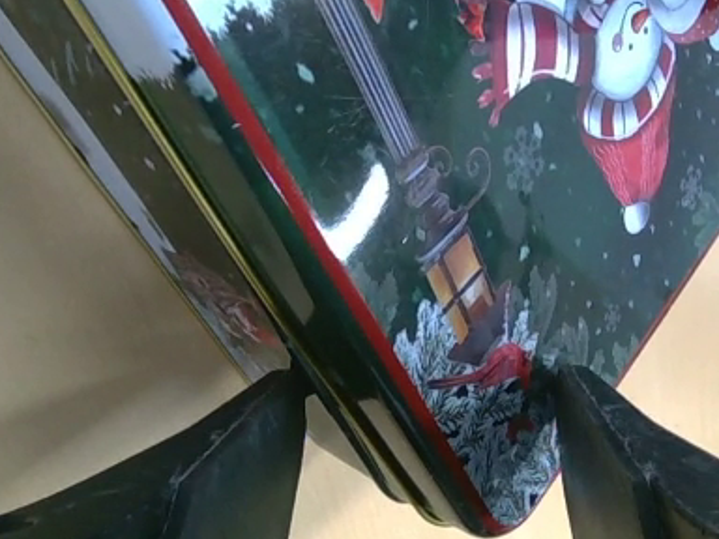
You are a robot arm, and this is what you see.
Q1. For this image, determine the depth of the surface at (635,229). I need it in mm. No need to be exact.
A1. 151 millimetres

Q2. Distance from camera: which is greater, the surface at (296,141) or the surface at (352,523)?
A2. The surface at (352,523)

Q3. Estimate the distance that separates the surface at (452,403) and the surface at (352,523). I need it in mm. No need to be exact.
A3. 103 millimetres

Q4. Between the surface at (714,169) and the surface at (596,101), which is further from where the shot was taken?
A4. The surface at (714,169)

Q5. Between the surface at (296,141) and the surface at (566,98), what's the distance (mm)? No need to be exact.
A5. 58 millimetres

